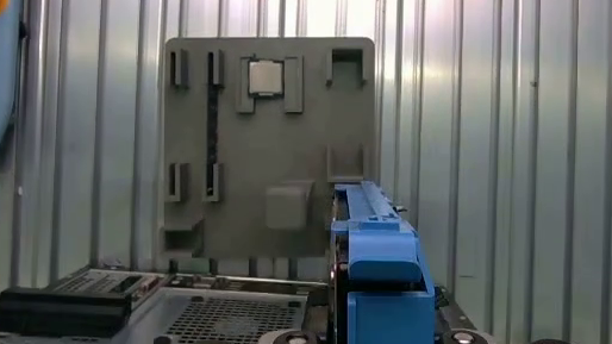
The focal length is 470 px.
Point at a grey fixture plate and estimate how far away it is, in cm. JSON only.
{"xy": [267, 145], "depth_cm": 46.8}
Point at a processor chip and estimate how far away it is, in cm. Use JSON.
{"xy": [263, 77], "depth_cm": 46.0}
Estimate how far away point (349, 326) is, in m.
0.113
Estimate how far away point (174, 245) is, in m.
0.439
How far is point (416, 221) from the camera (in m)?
0.476
